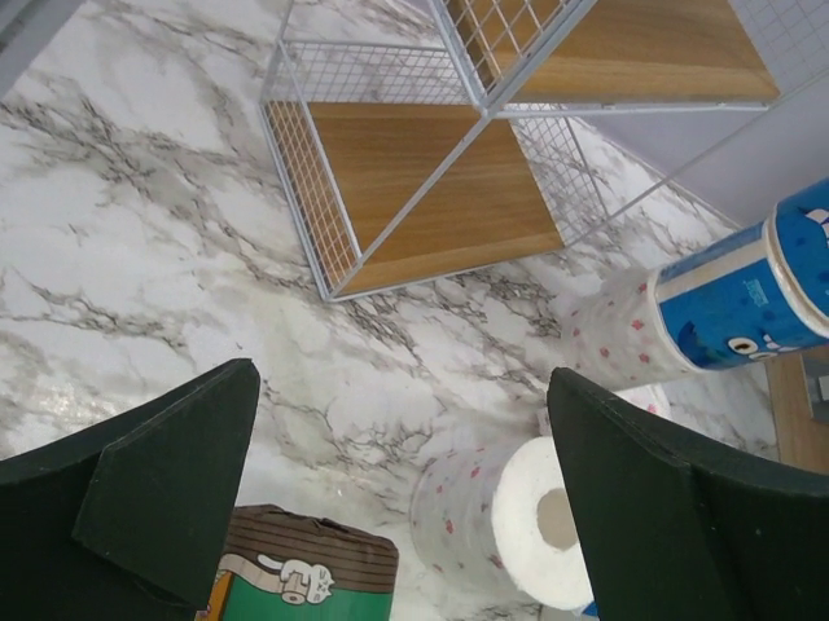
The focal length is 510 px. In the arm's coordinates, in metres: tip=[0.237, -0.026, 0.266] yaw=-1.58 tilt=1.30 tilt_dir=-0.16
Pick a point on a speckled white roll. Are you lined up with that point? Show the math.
Speckled white roll: at (617, 343)
Where the gripper would land if lowered vertically: (238, 463)
Error right in the picture ≈ 0.320 m
Error up in the picture ≈ 0.117 m
Picture right, in the arm's axes = (cos(yaw), sin(yaw)) = (cos(-1.58), sin(-1.58)) = (-0.009, -1.000)
Picture up, in the arm's axes = (-sin(yaw), cos(yaw)) = (1.000, -0.009)
Move = error right × picture right + error up × picture up = 0.320 × (-0.009, -1.000) + 0.117 × (1.000, -0.009) = (0.114, -0.321) m
Target = tip + move = (0.237, -0.026) + (0.114, -0.321) = (0.351, -0.347) m
Distance to move = √(0.114² + (-0.321)²) = 0.341 m
Lined up (within 0.02 m)? 0.341 ≥ 0.02, so no
